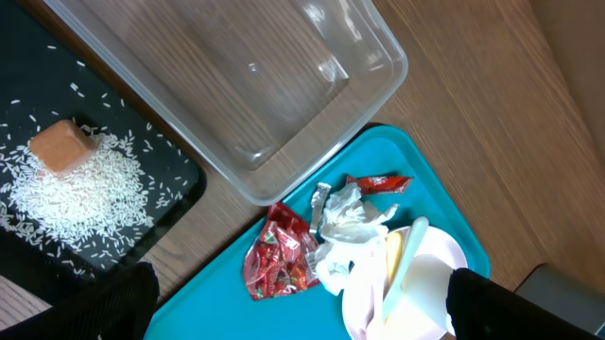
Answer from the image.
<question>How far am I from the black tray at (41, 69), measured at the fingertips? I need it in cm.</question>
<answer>32.6</answer>
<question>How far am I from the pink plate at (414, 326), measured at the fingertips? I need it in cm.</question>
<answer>40.7</answer>
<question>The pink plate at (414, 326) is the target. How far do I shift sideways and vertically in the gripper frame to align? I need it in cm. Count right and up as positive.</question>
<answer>15.5, -30.9</answer>
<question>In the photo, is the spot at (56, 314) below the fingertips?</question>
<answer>yes</answer>
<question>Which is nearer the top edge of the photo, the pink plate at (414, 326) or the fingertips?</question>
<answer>the fingertips</answer>
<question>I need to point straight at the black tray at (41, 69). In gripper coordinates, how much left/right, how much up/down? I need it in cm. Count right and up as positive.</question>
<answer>-24.0, 3.4</answer>
